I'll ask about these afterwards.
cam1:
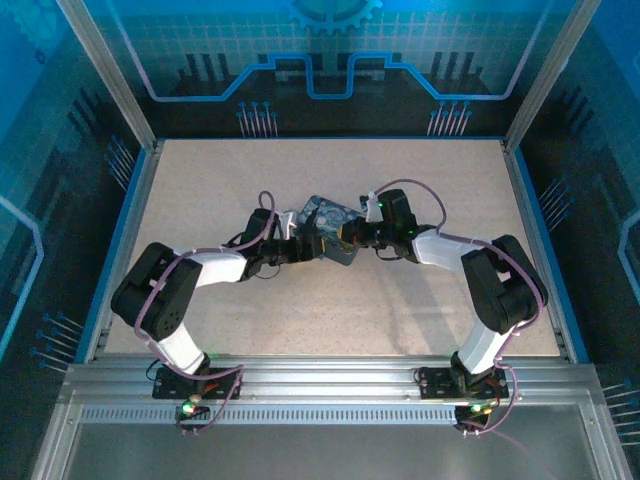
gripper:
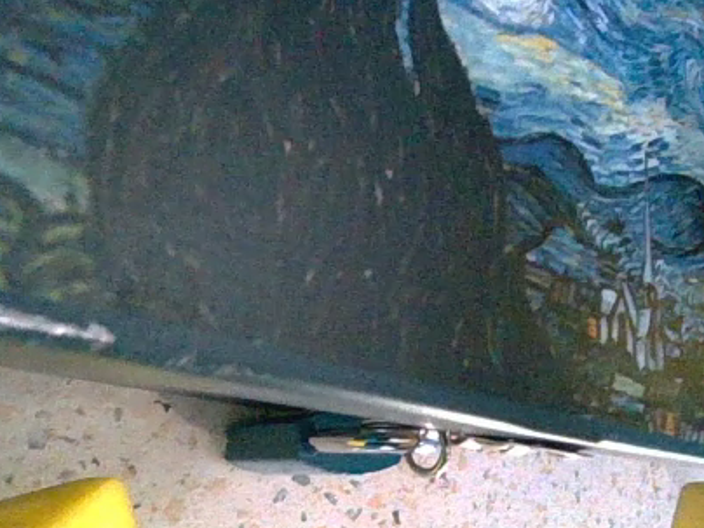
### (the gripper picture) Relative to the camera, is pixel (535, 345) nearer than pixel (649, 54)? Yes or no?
Yes.

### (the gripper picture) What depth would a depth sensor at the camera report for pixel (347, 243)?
64 mm.

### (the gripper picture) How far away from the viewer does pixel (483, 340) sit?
74 mm.

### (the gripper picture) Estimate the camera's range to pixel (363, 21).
68 mm.

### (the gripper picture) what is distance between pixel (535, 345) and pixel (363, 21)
41 mm.

